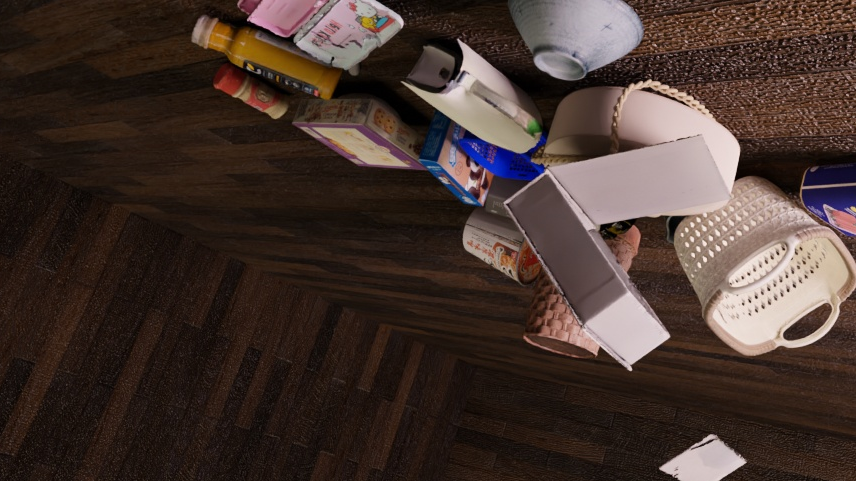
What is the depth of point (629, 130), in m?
0.997
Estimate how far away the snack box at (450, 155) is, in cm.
124.8
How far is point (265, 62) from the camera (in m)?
1.141
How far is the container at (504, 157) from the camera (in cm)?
118.5
